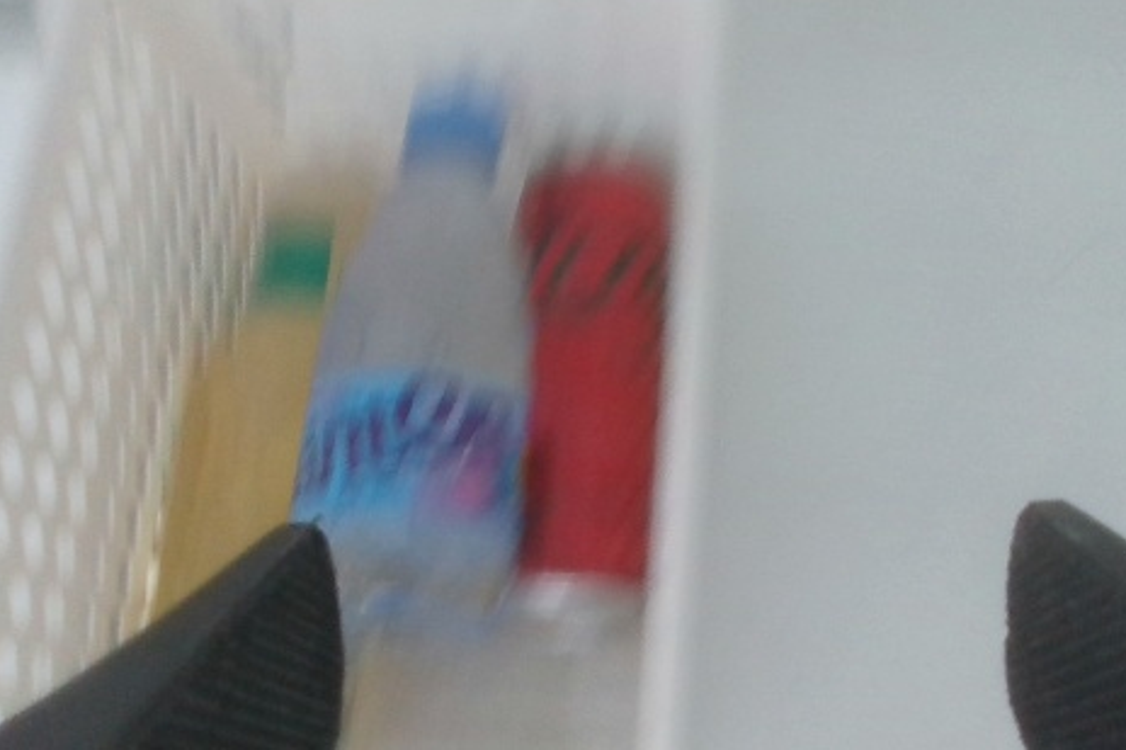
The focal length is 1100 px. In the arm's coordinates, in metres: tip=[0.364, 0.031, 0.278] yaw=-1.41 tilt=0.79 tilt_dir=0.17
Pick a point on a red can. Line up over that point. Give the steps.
Red can: at (586, 372)
Spot straight below the gripper: (685, 724)
Gap right in the picture ~ -0.024 m
Gap up in the picture ~ 0.096 m
Picture right, in the arm's axes = (cos(yaw), sin(yaw)) = (cos(-1.41), sin(-1.41)) = (0.160, -0.987)
Picture up, in the arm's axes = (-sin(yaw), cos(yaw)) = (0.987, 0.160)
Move = gap right * picture right + gap up * picture up = -0.024 * (0.160, -0.987) + 0.096 * (0.987, 0.160) = (0.091, 0.039) m
Goal = tip + move = (0.364, 0.031) + (0.091, 0.039) = (0.455, 0.070) m
Distance to move = sqrt(0.091**2 + 0.039**2) = 0.099 m
Lined up to begin with (within 0.02 m)? 0.099 >= 0.02, so no
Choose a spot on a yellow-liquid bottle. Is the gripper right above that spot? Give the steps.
Yellow-liquid bottle: at (248, 423)
Spot straight below the gripper: (685, 724)
Gap right in the picture ~ -0.139 m
Gap up in the picture ~ 0.098 m
Picture right, in the arm's axes = (cos(yaw), sin(yaw)) = (cos(-1.41), sin(-1.41)) = (0.160, -0.987)
Picture up, in the arm's axes = (-sin(yaw), cos(yaw)) = (0.987, 0.160)
Move = gap right * picture right + gap up * picture up = -0.139 * (0.160, -0.987) + 0.098 * (0.987, 0.160) = (0.074, 0.153) m
Goal = tip + move = (0.364, 0.031) + (0.074, 0.153) = (0.438, 0.184) m
Distance to move = sqrt(0.074**2 + 0.153**2) = 0.170 m
Lined up (within 0.02 m)? 0.170 >= 0.02, so no
